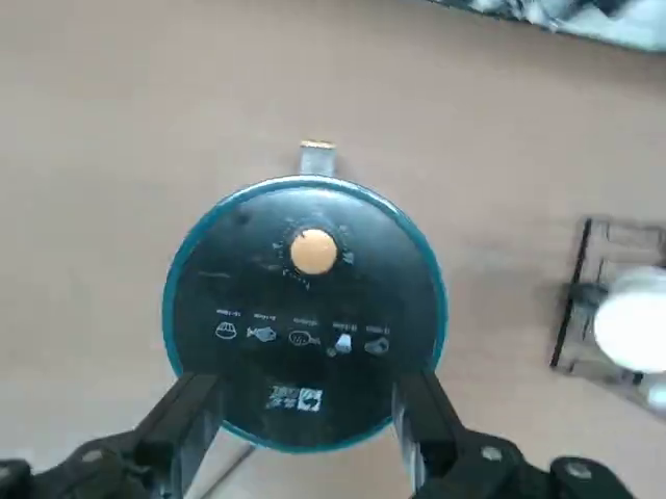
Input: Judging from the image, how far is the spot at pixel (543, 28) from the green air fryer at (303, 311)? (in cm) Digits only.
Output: 52.1
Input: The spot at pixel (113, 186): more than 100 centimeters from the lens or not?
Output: no
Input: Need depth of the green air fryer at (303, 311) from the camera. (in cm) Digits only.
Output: 29.4
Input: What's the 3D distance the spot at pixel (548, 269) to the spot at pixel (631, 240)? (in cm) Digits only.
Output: 12.1
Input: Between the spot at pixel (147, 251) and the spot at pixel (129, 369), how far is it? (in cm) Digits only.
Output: 17.0
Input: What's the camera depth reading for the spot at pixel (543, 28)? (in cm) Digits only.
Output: 53.8
